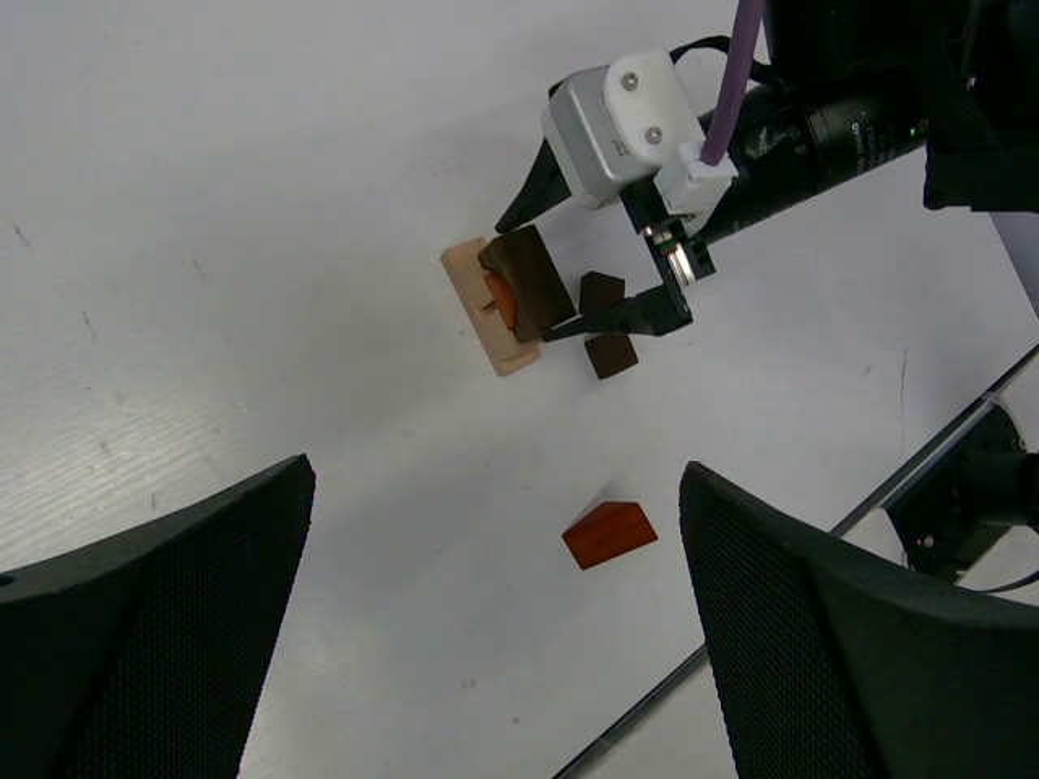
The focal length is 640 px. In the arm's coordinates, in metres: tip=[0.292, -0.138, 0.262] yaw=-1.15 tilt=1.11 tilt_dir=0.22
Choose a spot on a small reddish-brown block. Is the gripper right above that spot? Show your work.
Small reddish-brown block: pixel (614, 528)
Spot straight below the gripper: (352, 495)
Error right in the image ≈ 0.167 m
Error up in the image ≈ -0.019 m
Image right, in the arm's axes = (cos(yaw), sin(yaw)) = (cos(-1.15), sin(-1.15)) = (0.408, -0.913)
Image up, in the arm's axes = (-sin(yaw), cos(yaw)) = (0.913, 0.408)
Move = error right * image right + error up * image up = 0.167 * (0.408, -0.913) + (-0.019) * (0.913, 0.408) = (0.051, -0.160) m
Target = tip + move = (0.292, -0.138) + (0.051, -0.160) = (0.343, -0.298) m
Distance to move = sqrt(0.051^2 + (-0.160)^2) = 0.168 m
Lined up (within 0.02 m)? 0.168 >= 0.02, so no
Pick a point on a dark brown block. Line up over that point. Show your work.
Dark brown block: pixel (517, 255)
Spot straight below the gripper: (352, 495)
Error right in the image ≈ 0.075 m
Error up in the image ≈ 0.135 m
Image right, in the arm's axes = (cos(yaw), sin(yaw)) = (cos(-1.15), sin(-1.15)) = (0.408, -0.913)
Image up, in the arm's axes = (-sin(yaw), cos(yaw)) = (0.913, 0.408)
Move = error right * image right + error up * image up = 0.075 * (0.408, -0.913) + 0.135 * (0.913, 0.408) = (0.154, -0.013) m
Target = tip + move = (0.292, -0.138) + (0.154, -0.013) = (0.446, -0.151) m
Distance to move = sqrt(0.154^2 + (-0.013)^2) = 0.155 m
Lined up before moving (within 0.02 m)? 0.155 >= 0.02, so no
